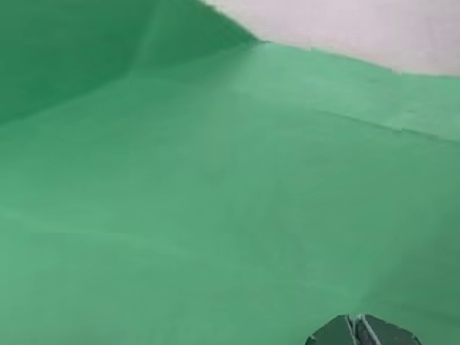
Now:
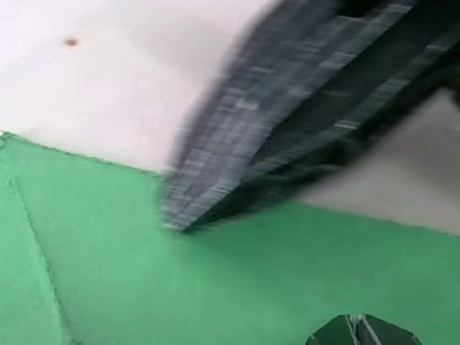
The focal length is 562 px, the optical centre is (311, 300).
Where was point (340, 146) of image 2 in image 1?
moved
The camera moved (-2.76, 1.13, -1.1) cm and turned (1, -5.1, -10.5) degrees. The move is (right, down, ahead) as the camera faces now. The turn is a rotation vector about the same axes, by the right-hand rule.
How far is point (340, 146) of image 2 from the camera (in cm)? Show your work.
In image 1: it moved, so can't triangulate
Depth by eye ≈ 10.0 cm
